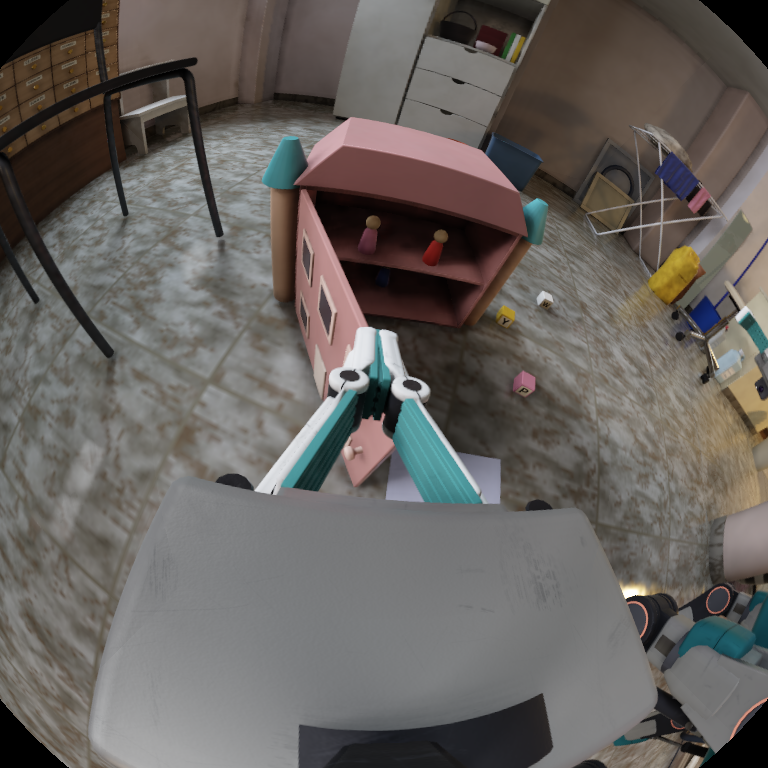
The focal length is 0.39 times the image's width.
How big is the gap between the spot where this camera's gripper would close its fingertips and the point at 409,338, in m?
0.442

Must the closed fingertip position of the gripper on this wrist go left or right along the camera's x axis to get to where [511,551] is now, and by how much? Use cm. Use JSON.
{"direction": "right", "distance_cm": 3.0}

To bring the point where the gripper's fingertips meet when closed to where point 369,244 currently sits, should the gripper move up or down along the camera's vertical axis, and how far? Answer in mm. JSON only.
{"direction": "up", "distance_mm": 222}

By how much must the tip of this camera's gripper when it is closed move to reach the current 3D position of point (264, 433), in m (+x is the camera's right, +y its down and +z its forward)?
(-0.184, 0.093, 0.273)

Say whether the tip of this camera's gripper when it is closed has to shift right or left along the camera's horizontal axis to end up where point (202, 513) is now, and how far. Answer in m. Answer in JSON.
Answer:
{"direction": "left", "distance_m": 0.026}

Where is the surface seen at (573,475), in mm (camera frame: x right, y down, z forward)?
(413, 200, 542)

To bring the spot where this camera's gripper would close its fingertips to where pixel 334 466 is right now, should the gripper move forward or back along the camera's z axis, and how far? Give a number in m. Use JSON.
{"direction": "forward", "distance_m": 0.276}

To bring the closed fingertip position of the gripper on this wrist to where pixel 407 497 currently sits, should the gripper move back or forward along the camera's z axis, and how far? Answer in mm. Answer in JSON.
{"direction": "forward", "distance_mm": 279}

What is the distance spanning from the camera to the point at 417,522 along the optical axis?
5.1cm

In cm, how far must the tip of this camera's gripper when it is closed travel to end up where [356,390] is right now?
5.6

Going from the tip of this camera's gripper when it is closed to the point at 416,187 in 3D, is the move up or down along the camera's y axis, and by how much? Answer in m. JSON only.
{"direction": "up", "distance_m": 0.258}

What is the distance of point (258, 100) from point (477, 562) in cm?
289.1

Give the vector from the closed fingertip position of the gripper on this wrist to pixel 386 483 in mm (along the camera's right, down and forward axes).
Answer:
(9, 172, 283)

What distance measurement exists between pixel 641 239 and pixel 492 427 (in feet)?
7.890

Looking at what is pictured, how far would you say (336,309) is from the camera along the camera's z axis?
29.8 cm

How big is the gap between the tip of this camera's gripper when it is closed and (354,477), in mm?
284

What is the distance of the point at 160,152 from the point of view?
86.4cm

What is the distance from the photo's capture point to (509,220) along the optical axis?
39.4cm

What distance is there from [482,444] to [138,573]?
55.1cm

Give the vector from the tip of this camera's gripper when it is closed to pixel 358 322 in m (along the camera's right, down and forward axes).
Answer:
(-0.016, -0.037, 0.076)
